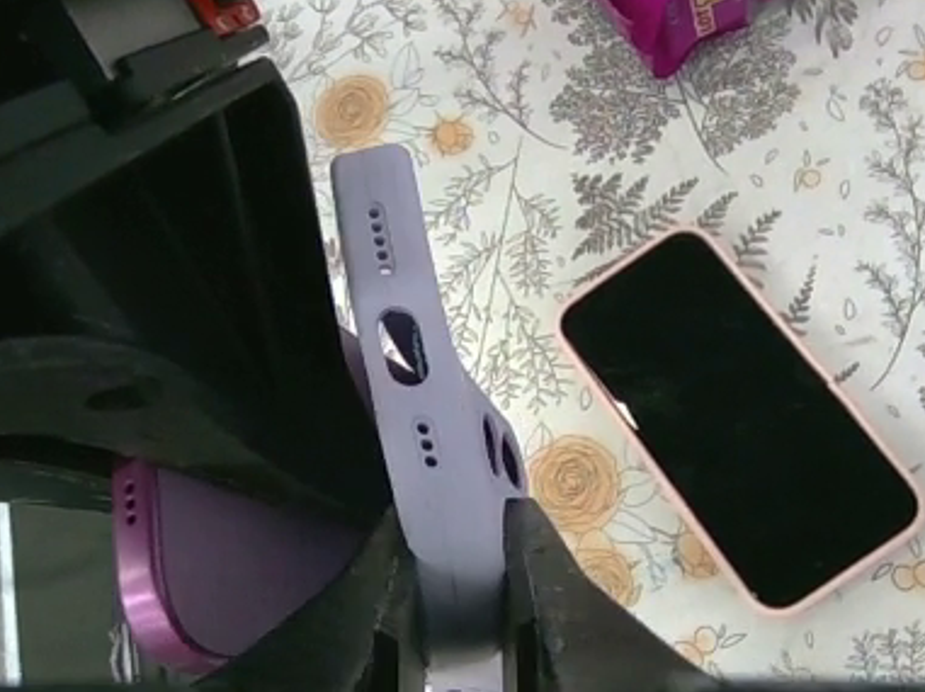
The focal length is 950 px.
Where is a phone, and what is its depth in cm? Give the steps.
Location: (778, 474)
Edge pixels: (618, 265), (854, 571)
Size in the image = √((854 - 618)² + (571 - 265)²) = 386 px
Real size ≈ 14.8 cm
Depth = focal length · real size / size in the image = 950 · 14.8 / 386 = 36.4 cm
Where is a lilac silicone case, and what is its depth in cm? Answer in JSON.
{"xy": [452, 452], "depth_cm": 11.8}
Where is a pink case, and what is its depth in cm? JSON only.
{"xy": [647, 246], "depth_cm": 39.0}
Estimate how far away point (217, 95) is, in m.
0.124
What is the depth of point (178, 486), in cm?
13.2
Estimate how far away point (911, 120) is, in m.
0.384
